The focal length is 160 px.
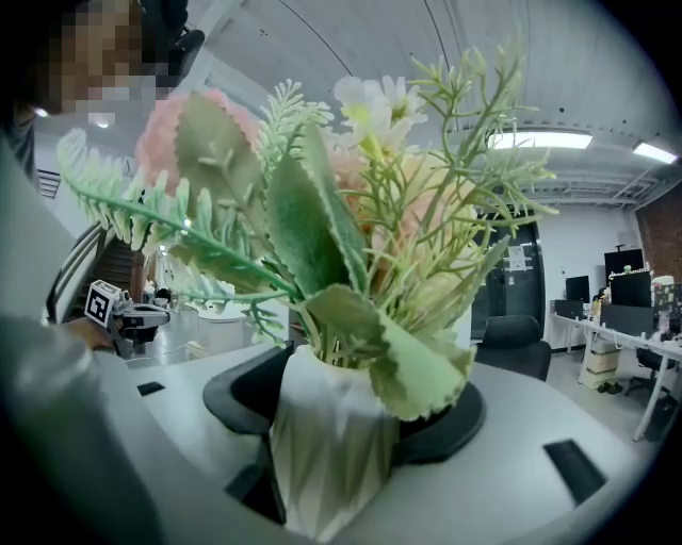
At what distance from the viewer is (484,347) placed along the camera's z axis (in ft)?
2.23
